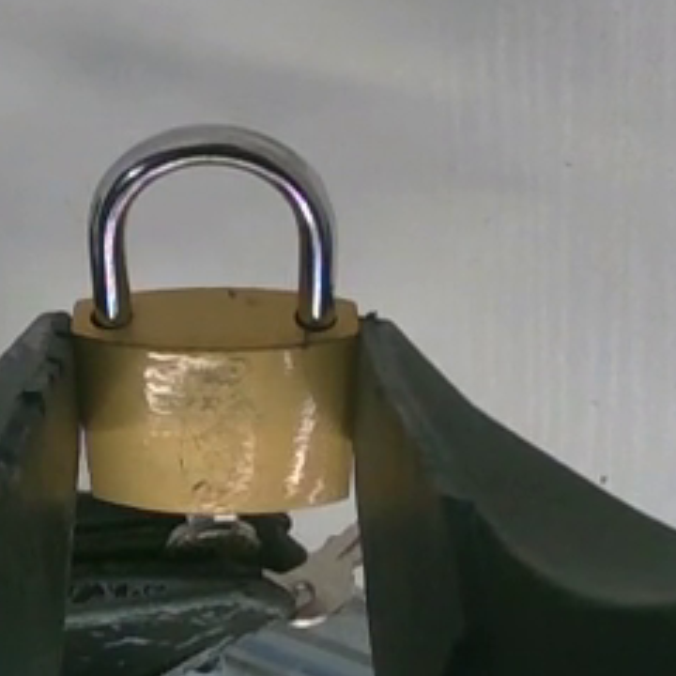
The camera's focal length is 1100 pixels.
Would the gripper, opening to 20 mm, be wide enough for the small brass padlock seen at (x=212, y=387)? no
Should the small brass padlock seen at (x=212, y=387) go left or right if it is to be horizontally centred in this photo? right
